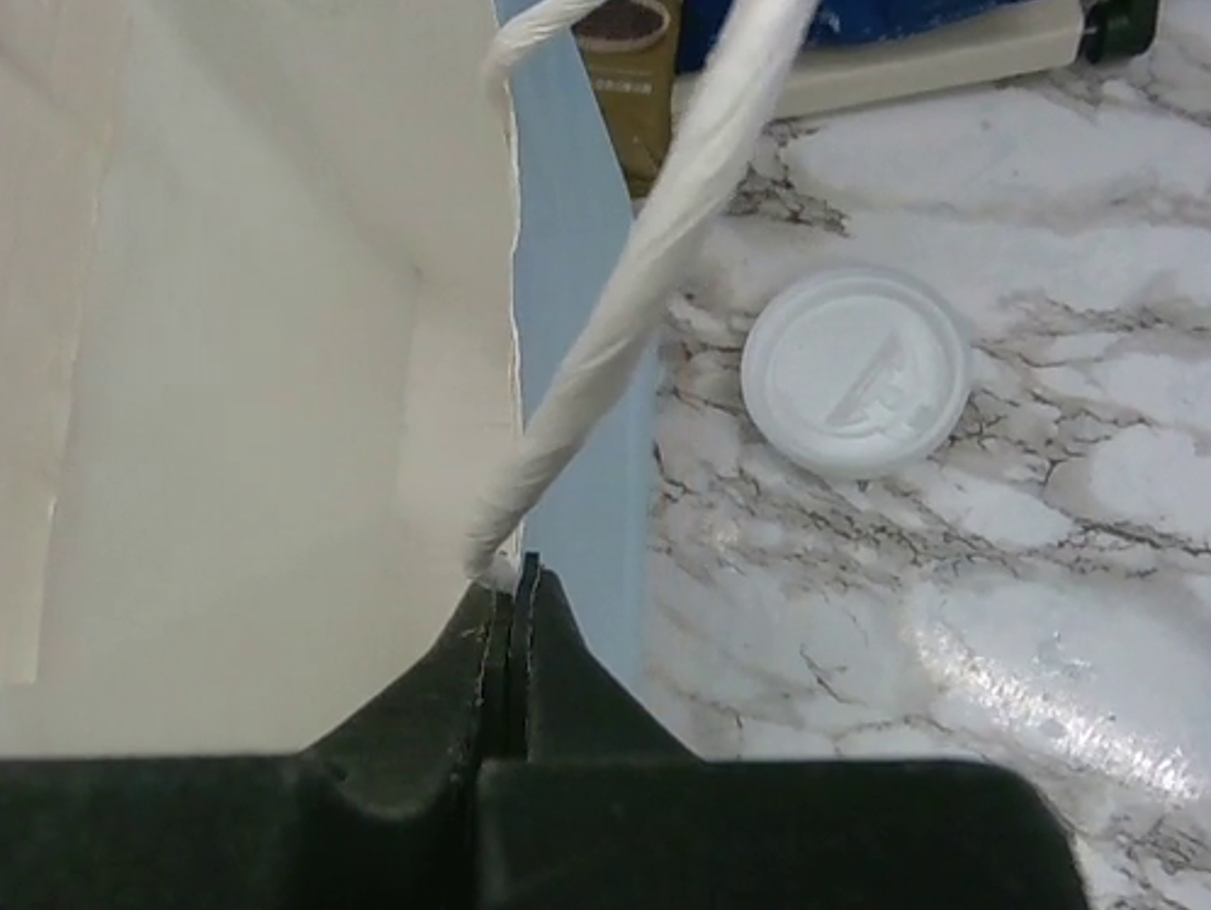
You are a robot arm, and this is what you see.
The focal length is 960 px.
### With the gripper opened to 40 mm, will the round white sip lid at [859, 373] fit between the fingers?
no

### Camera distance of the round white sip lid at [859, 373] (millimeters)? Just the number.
408

